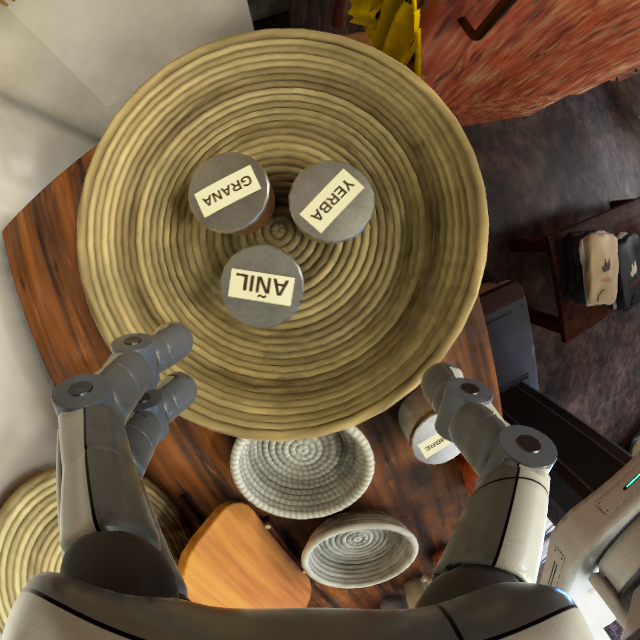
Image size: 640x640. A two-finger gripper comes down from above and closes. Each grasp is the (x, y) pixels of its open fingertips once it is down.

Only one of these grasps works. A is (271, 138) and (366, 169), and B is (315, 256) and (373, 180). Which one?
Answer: B

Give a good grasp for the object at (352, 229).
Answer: [[282, 188], [376, 226]]

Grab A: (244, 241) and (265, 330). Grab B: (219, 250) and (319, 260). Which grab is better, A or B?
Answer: A

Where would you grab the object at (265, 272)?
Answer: [[232, 251], [306, 307]]

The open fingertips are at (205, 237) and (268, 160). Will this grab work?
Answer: Yes

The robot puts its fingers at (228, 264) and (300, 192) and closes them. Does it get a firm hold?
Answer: No

